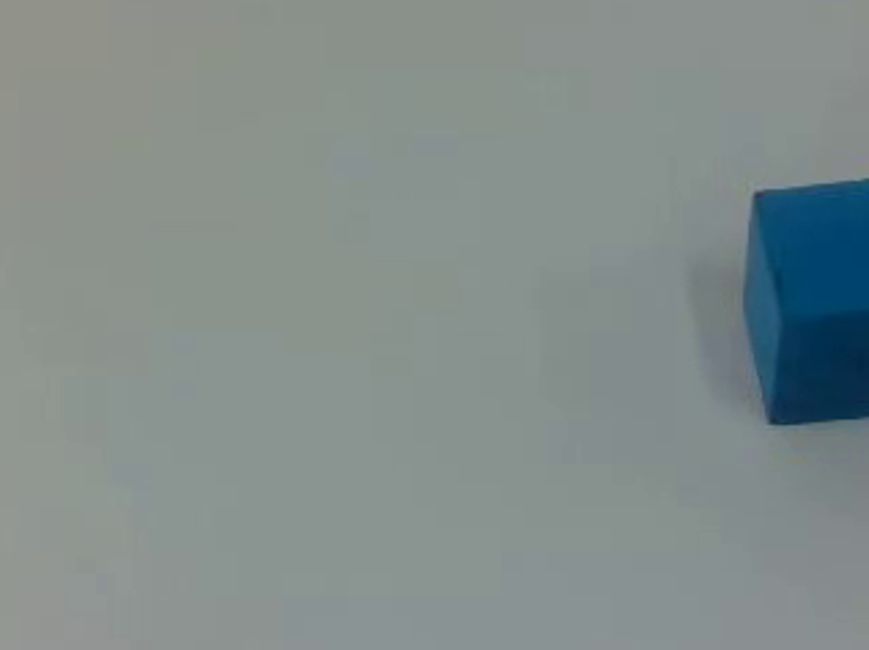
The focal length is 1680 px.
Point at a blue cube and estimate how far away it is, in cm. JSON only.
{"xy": [853, 272], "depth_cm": 46.1}
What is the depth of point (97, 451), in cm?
51.9
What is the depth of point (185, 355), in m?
0.54
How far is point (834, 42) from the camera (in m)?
0.59
